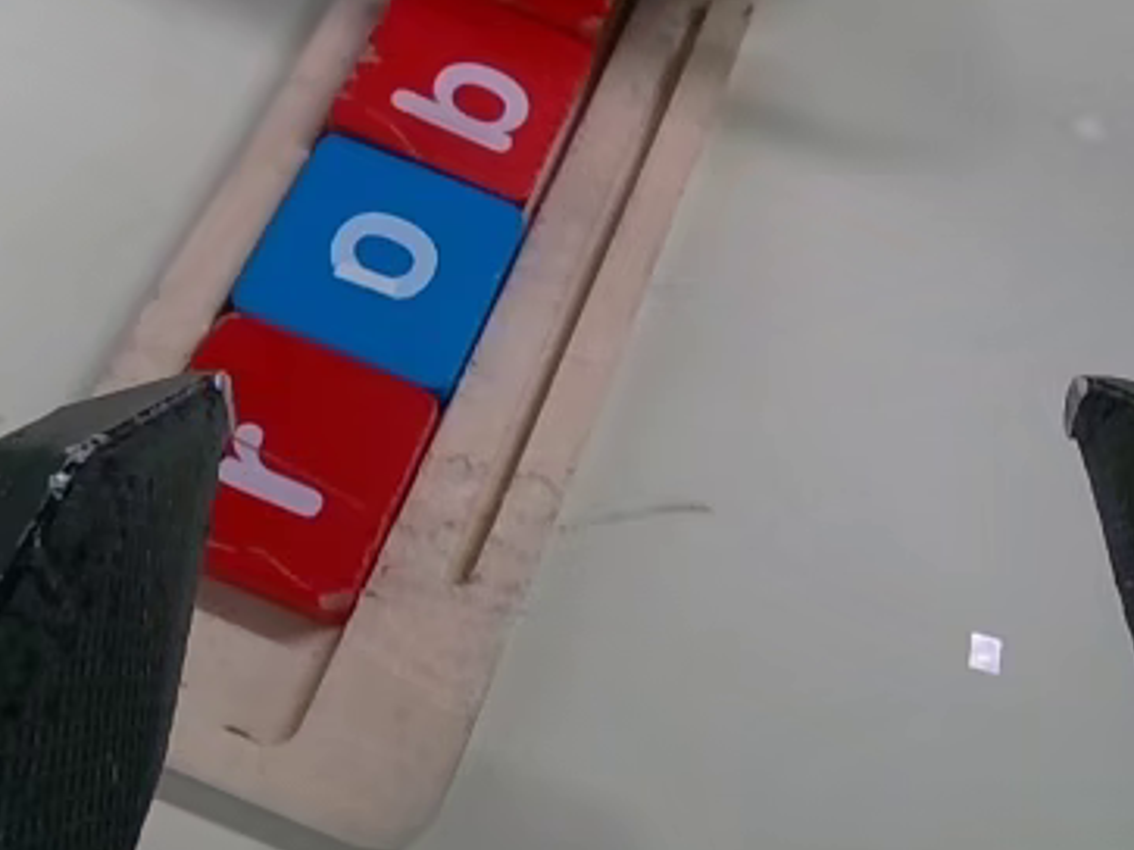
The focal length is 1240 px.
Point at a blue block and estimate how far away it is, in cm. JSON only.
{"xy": [385, 260], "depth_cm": 16.6}
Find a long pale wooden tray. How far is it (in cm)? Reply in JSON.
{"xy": [335, 729], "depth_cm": 14.3}
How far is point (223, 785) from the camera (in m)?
0.138
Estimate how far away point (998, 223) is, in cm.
19.0
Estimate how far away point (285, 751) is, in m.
0.141
